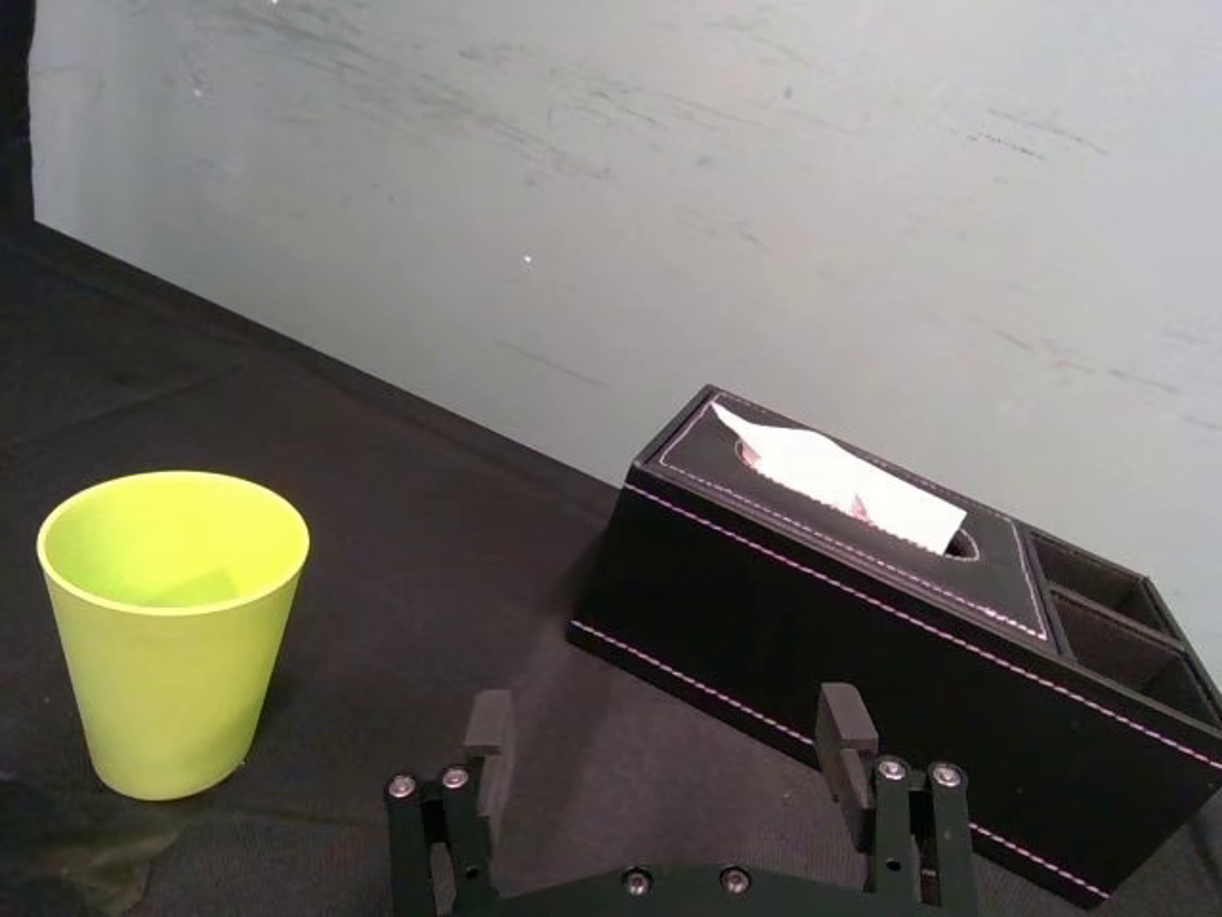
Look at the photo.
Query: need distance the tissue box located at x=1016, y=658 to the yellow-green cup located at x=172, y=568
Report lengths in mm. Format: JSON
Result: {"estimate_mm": 285}
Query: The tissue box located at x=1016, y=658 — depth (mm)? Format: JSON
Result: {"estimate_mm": 268}
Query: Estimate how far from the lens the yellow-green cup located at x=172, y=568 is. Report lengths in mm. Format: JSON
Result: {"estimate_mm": 228}
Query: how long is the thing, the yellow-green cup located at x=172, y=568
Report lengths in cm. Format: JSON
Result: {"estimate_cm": 9.3}
